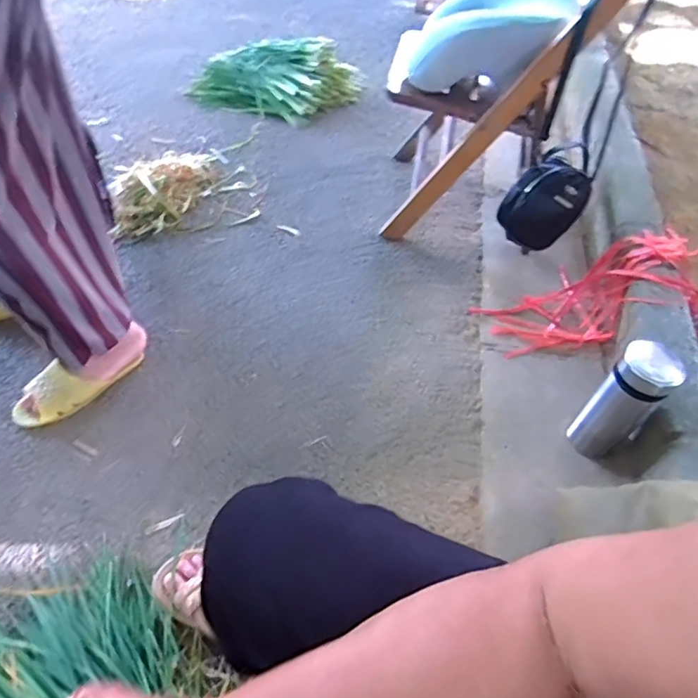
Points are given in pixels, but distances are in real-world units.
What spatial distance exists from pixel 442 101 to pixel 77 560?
1.042 m

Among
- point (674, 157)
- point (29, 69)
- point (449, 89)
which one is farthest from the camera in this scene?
point (674, 157)

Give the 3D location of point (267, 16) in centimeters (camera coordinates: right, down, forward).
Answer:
(-31.0, -126.2, 206.7)

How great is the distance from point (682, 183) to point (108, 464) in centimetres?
144.5

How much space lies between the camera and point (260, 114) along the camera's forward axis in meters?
1.575

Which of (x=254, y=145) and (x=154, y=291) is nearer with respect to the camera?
(x=154, y=291)

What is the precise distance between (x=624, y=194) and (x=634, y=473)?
2.329 ft

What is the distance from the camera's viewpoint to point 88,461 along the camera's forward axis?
0.900m

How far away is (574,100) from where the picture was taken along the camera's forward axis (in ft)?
5.305

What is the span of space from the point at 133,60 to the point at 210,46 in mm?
275

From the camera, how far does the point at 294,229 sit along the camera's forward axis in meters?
1.284

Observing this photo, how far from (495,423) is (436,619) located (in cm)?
70.2

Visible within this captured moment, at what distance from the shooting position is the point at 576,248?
50.72 inches

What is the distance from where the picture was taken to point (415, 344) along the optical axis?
1084 millimetres

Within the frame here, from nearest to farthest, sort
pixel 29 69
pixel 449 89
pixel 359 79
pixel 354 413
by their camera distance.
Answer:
pixel 29 69 < pixel 354 413 < pixel 449 89 < pixel 359 79

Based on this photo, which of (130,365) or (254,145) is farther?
(254,145)

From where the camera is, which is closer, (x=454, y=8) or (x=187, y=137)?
(x=454, y=8)

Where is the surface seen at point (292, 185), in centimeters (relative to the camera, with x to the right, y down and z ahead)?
(-14.5, -42.2, 139.6)

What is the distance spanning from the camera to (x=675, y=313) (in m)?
0.991

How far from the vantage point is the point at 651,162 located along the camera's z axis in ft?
4.451

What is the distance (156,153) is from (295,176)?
385mm

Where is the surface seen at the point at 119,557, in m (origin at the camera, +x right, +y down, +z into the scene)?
(-0.343, 0.312, 0.795)

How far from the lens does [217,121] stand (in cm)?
154.5
